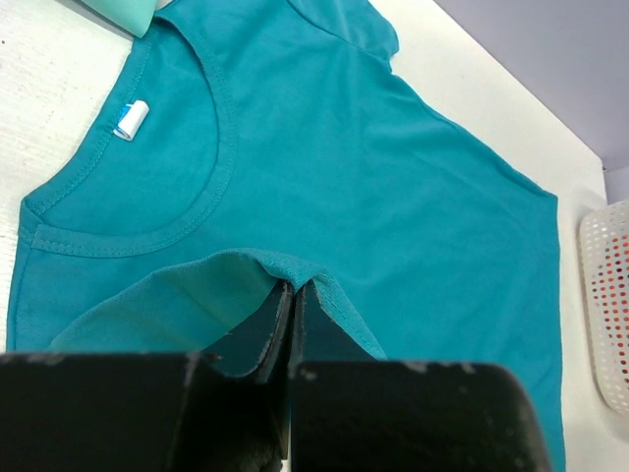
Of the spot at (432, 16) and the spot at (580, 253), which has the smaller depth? The spot at (432, 16)
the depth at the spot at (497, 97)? 568 millimetres
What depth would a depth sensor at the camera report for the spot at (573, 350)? 527 millimetres
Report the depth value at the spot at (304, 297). 118 millimetres
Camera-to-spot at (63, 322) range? 211 millimetres
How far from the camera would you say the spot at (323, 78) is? 368 millimetres
